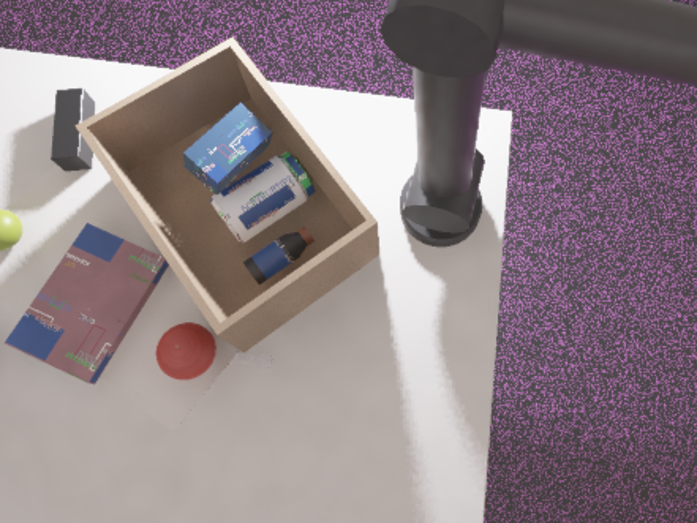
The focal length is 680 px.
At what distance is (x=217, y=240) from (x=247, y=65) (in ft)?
0.95

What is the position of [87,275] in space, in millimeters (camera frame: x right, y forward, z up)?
(-395, 1129, -17)

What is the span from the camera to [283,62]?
2.15 meters

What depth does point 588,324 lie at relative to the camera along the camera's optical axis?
1870 mm

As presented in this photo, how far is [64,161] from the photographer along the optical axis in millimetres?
1169

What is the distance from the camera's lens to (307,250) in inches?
44.84

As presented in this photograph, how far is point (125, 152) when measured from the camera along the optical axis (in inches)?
45.03

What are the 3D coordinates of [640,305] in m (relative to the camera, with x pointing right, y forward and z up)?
(0.841, 1.873, -0.133)

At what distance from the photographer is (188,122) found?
46.18 inches

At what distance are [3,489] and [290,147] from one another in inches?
25.27

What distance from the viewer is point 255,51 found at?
2.17m

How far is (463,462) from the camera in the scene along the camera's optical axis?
104.0 cm

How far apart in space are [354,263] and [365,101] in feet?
1.05

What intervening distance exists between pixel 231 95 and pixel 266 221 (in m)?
0.24

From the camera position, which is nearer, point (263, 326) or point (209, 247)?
point (263, 326)

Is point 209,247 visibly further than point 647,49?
Yes

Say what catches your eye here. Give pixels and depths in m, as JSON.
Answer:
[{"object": "jar", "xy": [263, 196], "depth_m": 1.078}, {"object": "block", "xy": [65, 131], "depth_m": 1.167}, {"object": "box", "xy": [226, 149], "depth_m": 1.033}, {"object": "bottle", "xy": [278, 255], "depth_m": 1.094}]
